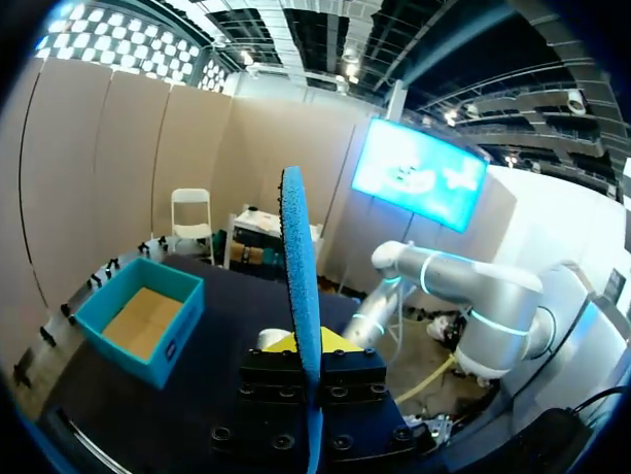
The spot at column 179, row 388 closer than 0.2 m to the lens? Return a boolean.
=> False
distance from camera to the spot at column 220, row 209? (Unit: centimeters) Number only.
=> 239.9
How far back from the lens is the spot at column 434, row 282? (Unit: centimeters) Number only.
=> 40.1
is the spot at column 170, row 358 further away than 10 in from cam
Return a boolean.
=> True
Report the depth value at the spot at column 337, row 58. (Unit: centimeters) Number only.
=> 359.2
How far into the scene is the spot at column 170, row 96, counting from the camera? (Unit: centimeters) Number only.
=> 147.2
